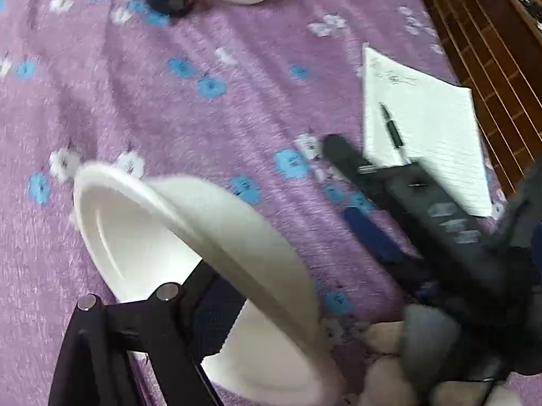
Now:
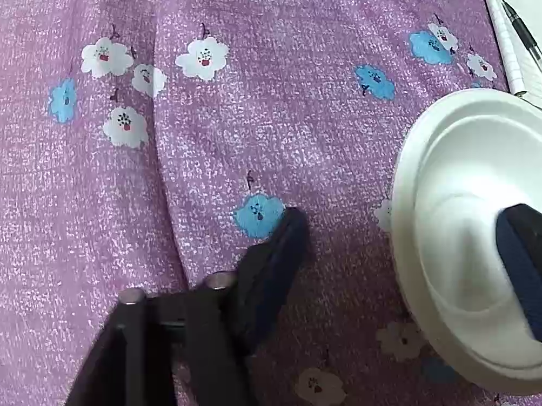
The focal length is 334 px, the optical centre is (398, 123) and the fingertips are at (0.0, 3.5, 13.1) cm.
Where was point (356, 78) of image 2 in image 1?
[232, 186]
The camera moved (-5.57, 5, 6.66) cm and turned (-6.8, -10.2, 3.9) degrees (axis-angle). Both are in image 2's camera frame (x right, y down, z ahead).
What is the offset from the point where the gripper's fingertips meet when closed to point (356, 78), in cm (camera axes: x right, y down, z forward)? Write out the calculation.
In image 1: (232, 186)
Lens distortion: too large to triangulate
Depth ≈ 17.2 cm
Right of the camera = (x - centre x) * depth / focal length = (356 - 398) * 17.2 / 334 = -2.2 cm
Down from the camera = (y - centre y) * depth / focal length = (78 - 123) * 17.2 / 334 = -2.3 cm
Offset = (right, down, depth) - fingertips = (-2.2, -2.3, 17.2) - (0.0, 3.5, 13.1) = (-2.2, -5.8, 4.1) cm
Between the fingers? no
